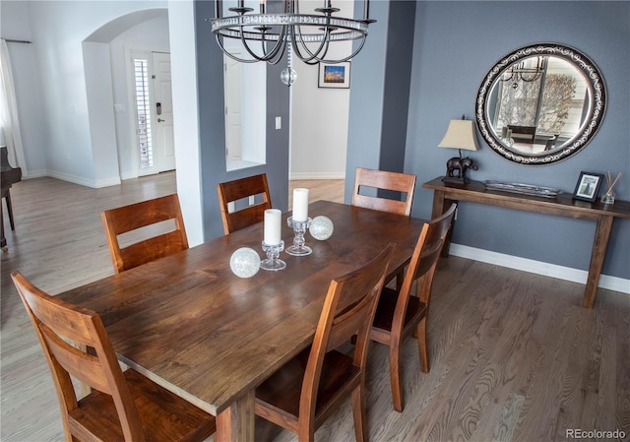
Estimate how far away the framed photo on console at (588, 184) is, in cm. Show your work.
Endpoints: (592, 172), (583, 201)
True size ≈ 22.0 cm
Size in pixels = √((592 - 583)² + (201 - 172)²) = 30 px
Focal length ≈ 450 px
Depth = focal length · true size / size in pixels = 450 · 22.0 / 30 = 330.0 cm
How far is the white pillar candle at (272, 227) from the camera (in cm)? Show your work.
Endpoints: (272, 208), (272, 245)
True size ≈ 14.8 cm
Size in pixels = 245 - 208 = 37 px
Depth = focal length · true size / size in pixels = 450 · 14.8 / 37 = 180.0 cm
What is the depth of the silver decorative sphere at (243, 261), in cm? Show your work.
Endpoints: (229, 262), (260, 262)
True size ≈ 12.1 cm
Size in pixels = 260 - 229 = 31 px
Depth = focal length · true size / size in pixels = 450 · 12.1 / 31 = 175.6 cm
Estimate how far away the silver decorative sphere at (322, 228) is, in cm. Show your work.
Endpoints: (308, 228), (333, 228)
True size ≈ 12.5 cm
Size in pixels = 333 - 308 = 25 px
Depth = focal length · true size / size in pixels = 450 · 12.5 / 25 = 225.0 cm
